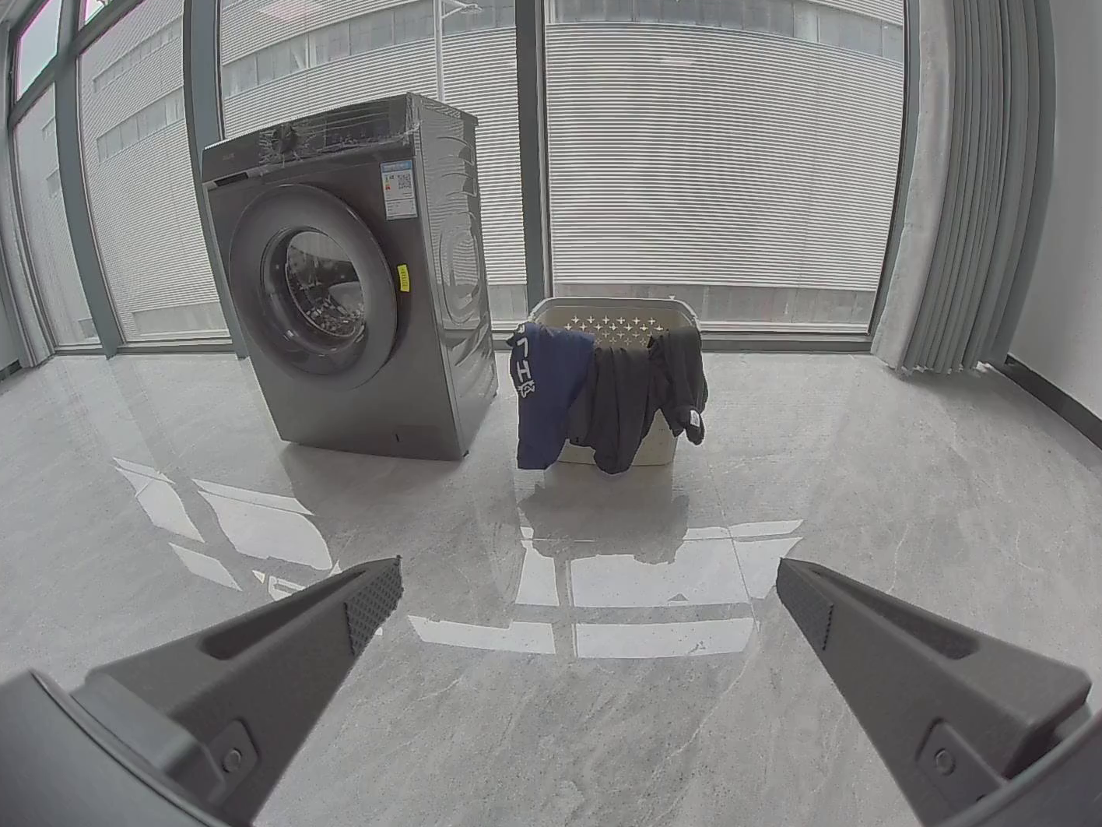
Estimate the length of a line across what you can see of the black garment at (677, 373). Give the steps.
Physical size ≈ 20.8 cm
Edges: (672, 330), (685, 432)
Size in pixels = √((685 - 672)² + (432 - 330)²) = 103 px
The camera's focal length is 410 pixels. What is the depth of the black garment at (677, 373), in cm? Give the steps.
Depth = focal length · physical size / size in pixels = 410 · 20.8 / 103 = 82.8 cm
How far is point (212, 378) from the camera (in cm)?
143.5
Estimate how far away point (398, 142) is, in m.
0.66
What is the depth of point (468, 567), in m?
0.71
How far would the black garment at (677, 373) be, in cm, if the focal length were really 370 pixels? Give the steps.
Depth = focal length · physical size / size in pixels = 370 · 20.8 / 103 = 74.7 cm
